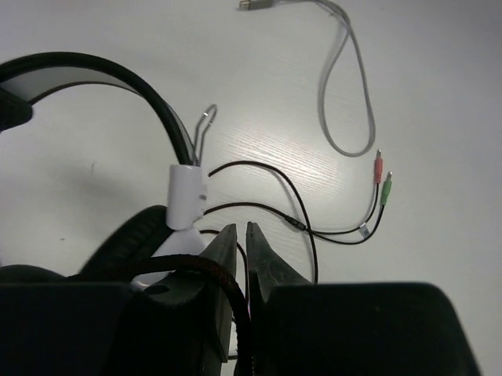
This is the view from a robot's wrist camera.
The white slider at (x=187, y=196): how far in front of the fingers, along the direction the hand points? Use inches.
0.9
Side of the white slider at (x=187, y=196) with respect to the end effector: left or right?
left
